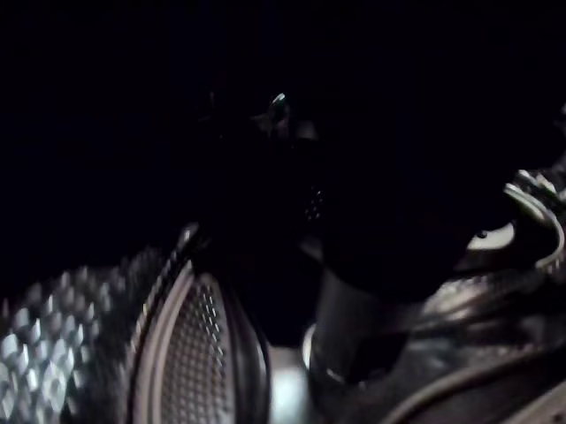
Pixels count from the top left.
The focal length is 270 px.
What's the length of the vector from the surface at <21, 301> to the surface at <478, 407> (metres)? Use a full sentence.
The real-world distance between the surface at <21, 301> and the surface at <478, 407> is approximately 0.184 metres.
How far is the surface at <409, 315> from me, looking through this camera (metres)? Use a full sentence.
The surface at <409, 315> lies at roughly 0.074 metres from the camera.
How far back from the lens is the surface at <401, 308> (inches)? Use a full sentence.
The camera is separated from the surface at <401, 308> by 2.9 inches.
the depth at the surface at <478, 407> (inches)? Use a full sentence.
The surface at <478, 407> lies at roughly 4.2 inches from the camera.
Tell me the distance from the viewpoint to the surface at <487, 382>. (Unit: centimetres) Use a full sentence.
The z-distance from the camera to the surface at <487, 382> is 11.2 centimetres.
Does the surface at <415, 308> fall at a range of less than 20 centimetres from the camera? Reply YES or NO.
YES
